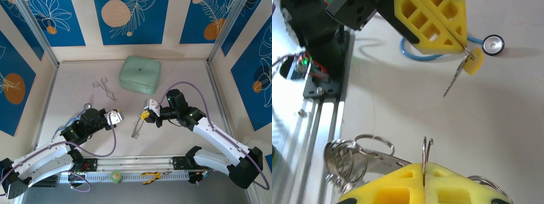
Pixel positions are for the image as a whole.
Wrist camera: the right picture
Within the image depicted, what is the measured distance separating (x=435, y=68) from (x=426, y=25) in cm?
29.2

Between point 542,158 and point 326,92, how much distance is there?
380 millimetres

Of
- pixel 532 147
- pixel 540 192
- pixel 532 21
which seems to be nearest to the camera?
pixel 540 192

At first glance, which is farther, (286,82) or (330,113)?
(286,82)

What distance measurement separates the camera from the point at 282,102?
41.9 cm

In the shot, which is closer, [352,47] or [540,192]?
[540,192]

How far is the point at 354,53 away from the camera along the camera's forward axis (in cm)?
48.4

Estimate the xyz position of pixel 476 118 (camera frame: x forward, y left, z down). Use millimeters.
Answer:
(364, -116, 28)

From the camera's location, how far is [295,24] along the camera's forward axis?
13.95 inches

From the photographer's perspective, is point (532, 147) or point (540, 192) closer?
point (540, 192)

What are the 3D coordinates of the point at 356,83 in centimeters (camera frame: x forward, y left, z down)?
(43.2, 10.0, -3.6)

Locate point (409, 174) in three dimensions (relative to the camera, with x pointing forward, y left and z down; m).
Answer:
(0.082, 0.000, 0.027)

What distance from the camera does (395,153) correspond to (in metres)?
0.339

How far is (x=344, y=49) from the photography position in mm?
472

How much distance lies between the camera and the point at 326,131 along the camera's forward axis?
0.374 m

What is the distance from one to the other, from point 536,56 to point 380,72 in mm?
327

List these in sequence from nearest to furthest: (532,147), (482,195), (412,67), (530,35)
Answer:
(482,195), (532,147), (412,67), (530,35)

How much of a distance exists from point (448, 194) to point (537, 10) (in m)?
0.628

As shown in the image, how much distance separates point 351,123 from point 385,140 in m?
0.071

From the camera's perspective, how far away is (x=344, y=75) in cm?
44.7

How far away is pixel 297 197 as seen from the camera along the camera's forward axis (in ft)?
1.031

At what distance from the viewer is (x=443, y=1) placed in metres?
0.149

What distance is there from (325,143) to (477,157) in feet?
0.792
